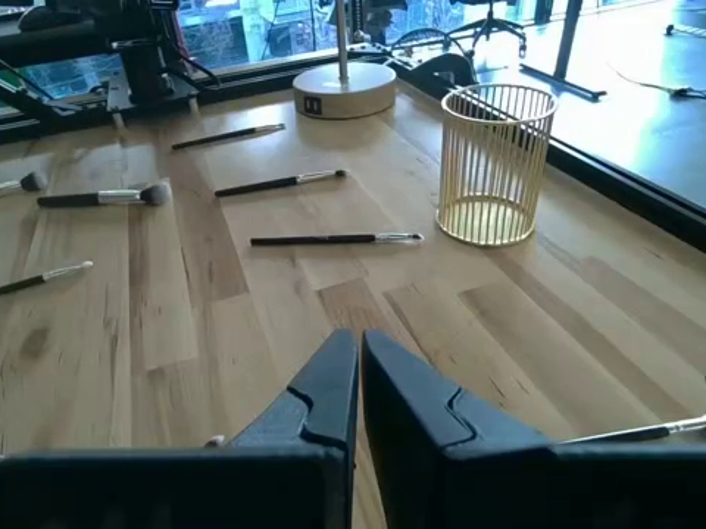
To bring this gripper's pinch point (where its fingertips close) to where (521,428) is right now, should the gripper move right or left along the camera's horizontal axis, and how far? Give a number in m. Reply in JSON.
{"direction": "right", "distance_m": 0.020}

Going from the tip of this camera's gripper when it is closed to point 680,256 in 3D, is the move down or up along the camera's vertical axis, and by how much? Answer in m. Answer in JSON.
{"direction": "up", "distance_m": 0.025}

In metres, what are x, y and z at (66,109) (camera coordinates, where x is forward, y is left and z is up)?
(0.619, 0.389, 0.211)

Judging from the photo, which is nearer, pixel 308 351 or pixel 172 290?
pixel 308 351

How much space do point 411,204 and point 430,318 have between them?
0.144 metres

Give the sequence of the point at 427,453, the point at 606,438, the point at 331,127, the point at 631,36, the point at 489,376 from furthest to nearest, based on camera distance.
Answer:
the point at 631,36
the point at 331,127
the point at 489,376
the point at 606,438
the point at 427,453

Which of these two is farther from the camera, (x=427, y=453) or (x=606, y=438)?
(x=606, y=438)

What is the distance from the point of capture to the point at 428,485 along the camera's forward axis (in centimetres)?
6.4

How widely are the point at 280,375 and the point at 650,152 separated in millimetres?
2511

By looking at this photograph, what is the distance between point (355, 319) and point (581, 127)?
265.5 cm

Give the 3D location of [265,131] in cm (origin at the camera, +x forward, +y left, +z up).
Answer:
(59.0, 11.0, 16.6)

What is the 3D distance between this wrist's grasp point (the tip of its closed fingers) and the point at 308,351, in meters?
0.195

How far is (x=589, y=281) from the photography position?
0.341 m

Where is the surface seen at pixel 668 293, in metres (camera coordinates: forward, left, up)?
(0.328, -0.206, -0.019)

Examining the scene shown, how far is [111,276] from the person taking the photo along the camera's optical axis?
1.205 ft

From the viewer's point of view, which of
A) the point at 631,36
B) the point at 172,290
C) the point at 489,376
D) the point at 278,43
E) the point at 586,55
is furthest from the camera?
the point at 631,36

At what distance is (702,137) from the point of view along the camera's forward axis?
237.3cm

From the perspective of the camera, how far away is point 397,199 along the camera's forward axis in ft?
1.454

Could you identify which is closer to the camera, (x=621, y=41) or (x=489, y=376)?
(x=489, y=376)

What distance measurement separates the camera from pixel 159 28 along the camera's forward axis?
618 mm

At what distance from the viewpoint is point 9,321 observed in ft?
1.084

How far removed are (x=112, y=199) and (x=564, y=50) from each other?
3561 millimetres

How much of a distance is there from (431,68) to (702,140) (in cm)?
227.2

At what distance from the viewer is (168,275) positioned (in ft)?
1.201

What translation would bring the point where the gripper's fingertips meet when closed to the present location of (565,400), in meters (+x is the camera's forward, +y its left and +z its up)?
(0.155, -0.111, -0.054)

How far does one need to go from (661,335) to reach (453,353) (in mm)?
124

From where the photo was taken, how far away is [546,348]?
0.293 m
